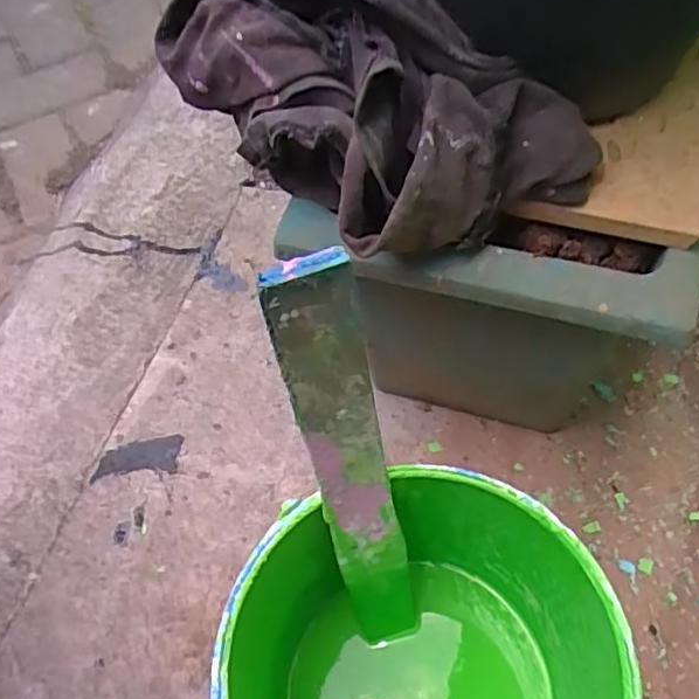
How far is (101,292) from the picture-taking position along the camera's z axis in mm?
721

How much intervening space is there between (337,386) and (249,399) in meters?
0.343

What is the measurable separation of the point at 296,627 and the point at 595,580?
0.627 ft

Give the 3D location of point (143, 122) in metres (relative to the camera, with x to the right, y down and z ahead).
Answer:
(-0.276, -0.304, 0.924)

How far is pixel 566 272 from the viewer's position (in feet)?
1.176

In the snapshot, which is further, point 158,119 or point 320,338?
point 158,119

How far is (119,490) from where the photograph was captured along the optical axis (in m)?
0.568

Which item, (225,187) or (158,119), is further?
(158,119)

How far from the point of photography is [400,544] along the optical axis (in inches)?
14.70

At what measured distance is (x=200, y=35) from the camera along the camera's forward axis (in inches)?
14.49

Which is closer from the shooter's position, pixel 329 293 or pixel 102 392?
pixel 329 293

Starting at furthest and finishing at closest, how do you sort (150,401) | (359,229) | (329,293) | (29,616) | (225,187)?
(225,187) > (150,401) > (29,616) > (359,229) > (329,293)

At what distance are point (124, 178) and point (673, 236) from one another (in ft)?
2.243

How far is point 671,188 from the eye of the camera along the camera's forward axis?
365 mm

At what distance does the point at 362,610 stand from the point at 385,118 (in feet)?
0.979

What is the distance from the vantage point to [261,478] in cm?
55.2

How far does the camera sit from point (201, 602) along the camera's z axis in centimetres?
50.6

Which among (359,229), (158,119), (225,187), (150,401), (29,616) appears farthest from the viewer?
(158,119)

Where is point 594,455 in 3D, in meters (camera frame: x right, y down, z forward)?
(0.197, 0.085, 0.544)

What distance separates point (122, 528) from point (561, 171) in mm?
424

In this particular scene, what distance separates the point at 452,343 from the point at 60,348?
0.415 meters

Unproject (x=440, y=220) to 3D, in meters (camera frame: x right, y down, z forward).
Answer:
(0.044, -0.063, 0.332)

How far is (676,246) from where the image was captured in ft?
1.164
